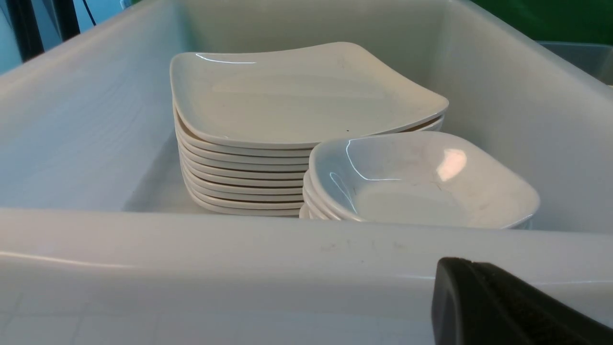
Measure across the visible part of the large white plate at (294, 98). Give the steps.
Actual size: about 24.7 cm
Edges: (175, 105), (425, 88)
Size in the image = sqrt((425 - 175)^2 + (105 - 88)^2) = 251 px
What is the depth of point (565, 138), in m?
0.293
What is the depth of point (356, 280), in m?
0.132
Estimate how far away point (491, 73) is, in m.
0.422
